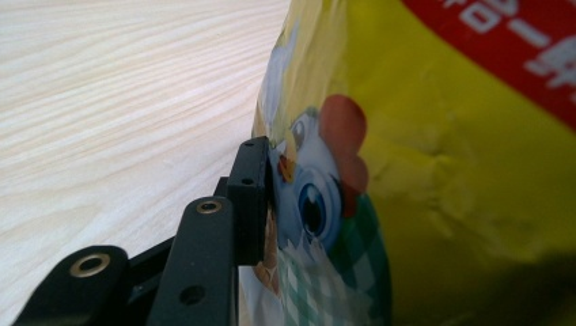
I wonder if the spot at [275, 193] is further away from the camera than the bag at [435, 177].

yes

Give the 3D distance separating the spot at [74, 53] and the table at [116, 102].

0.055 meters

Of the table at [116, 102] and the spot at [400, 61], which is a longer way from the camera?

the table at [116, 102]

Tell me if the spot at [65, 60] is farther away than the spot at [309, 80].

yes

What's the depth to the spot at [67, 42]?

0.202 meters

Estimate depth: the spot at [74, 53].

0.197 meters

